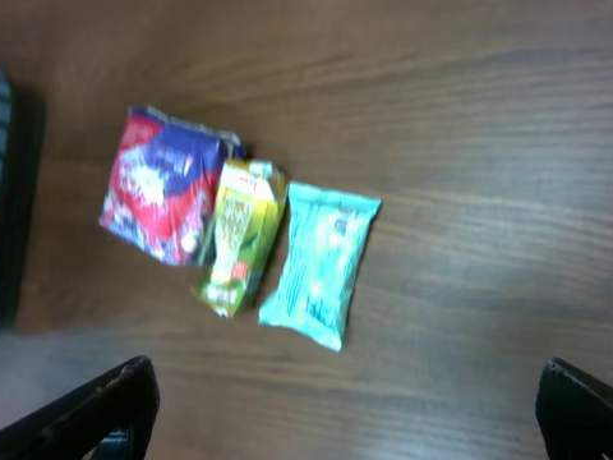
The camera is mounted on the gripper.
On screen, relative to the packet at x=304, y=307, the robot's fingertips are lower.
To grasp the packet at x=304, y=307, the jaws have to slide left.
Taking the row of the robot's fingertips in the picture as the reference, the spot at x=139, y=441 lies below it.
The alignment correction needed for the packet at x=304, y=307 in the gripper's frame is 35 mm to the left and 135 mm down.
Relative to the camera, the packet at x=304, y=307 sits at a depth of 351 mm.
